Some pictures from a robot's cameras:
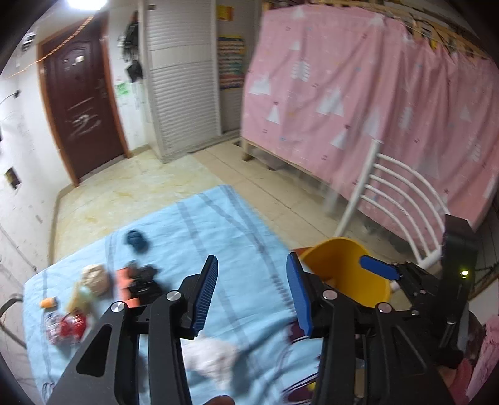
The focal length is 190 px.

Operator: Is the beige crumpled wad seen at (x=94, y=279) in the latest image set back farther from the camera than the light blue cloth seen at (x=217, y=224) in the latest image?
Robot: No.
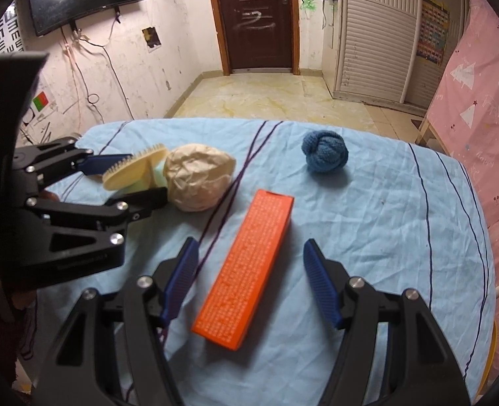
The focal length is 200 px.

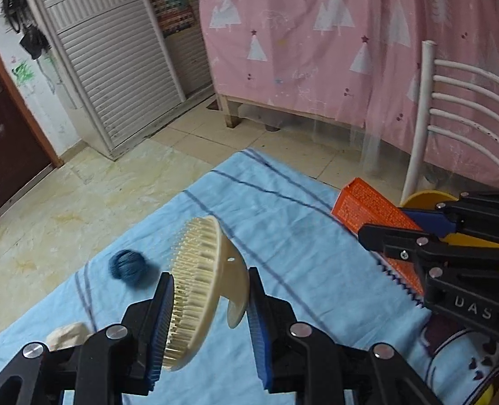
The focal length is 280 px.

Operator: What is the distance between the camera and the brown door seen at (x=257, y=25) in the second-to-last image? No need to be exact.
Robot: Approximately 1.6 m.
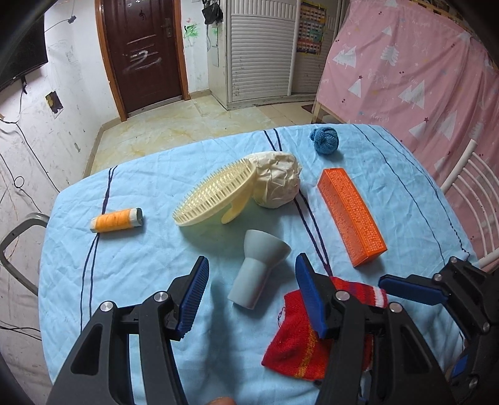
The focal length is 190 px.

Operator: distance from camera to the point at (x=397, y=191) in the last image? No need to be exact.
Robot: Approximately 0.2 m.
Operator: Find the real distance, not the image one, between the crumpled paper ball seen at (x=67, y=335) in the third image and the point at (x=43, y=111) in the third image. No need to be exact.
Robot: Approximately 2.3 m.
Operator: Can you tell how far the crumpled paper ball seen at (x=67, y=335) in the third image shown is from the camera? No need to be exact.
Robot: Approximately 0.2 m.
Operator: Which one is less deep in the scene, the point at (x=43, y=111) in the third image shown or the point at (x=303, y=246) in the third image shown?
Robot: The point at (x=303, y=246) in the third image shown.
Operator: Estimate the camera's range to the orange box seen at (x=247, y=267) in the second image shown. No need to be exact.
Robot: Approximately 0.1 m.
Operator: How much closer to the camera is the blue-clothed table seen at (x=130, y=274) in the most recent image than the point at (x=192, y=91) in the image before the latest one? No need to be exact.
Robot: 2.1 m.
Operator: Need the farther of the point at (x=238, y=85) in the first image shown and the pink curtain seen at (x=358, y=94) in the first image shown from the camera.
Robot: The point at (x=238, y=85) in the first image shown.
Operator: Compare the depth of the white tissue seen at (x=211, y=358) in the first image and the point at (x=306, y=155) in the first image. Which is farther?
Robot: The point at (x=306, y=155) in the first image.
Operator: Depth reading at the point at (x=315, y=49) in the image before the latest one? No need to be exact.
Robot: Approximately 1.1 m.
